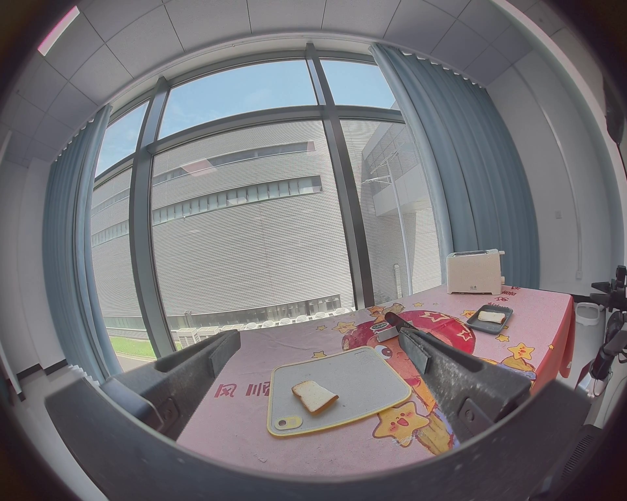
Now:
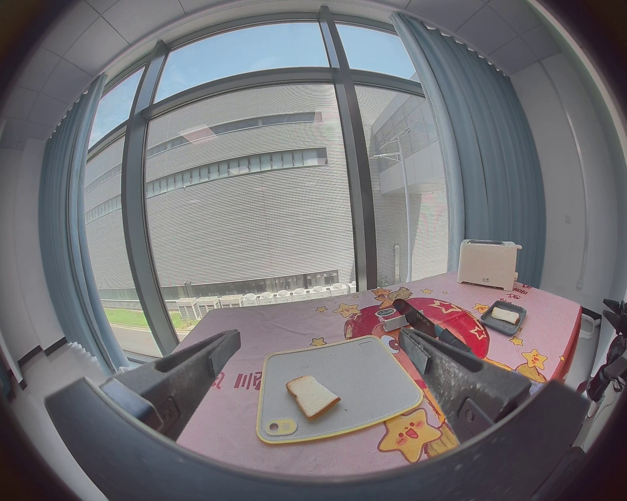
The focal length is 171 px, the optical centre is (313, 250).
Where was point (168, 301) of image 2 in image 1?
[171, 331]
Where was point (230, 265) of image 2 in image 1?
[233, 291]
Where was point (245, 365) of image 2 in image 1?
[254, 377]
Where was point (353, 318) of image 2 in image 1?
[350, 333]
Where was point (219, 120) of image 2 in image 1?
[218, 153]
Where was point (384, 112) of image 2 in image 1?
[371, 138]
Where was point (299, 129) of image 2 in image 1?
[293, 162]
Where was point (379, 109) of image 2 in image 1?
[367, 136]
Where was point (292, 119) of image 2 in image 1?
[286, 153]
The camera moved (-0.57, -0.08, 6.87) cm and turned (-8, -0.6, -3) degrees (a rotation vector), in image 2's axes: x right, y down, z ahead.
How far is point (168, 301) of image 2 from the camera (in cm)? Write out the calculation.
In image 1: (171, 331)
Lens distortion: too large to triangulate
Estimated depth ≈ 98.0 cm
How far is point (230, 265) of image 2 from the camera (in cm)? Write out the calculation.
In image 1: (233, 291)
Lens distortion: small
Corrected for the turn = (233, 291) rotated by (8, 0.6, 3) degrees = (235, 262)
Parallax in x = 235 - 230 = 5 px, too small to triangulate
Estimated depth ≈ 97.6 cm
